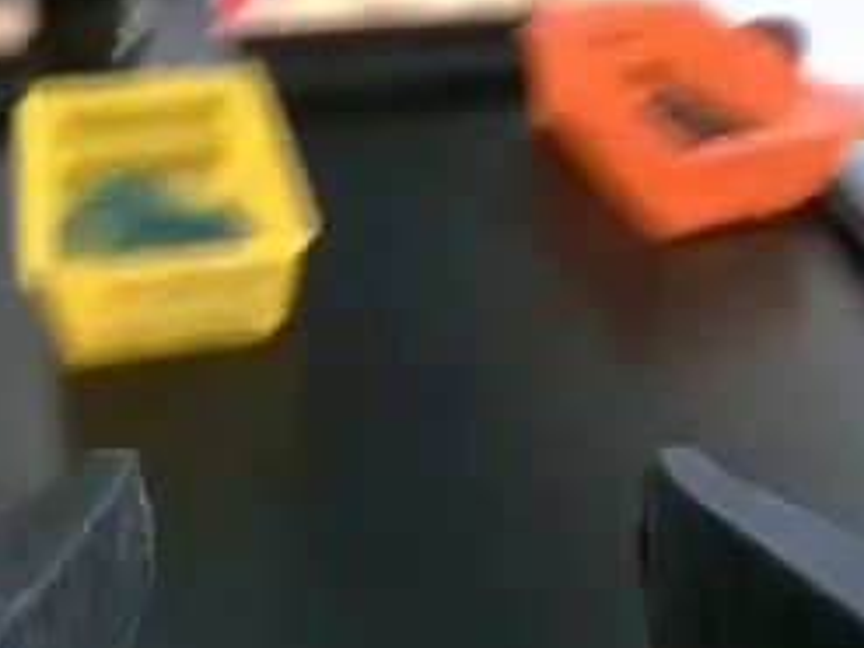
Width-wise, the orange basket at x=669, y=36 comes in at 6.9 inches.
The real-world distance between the yellow basket at x=187, y=127 and the orange basket at x=669, y=36 is approximately 11.2 inches.
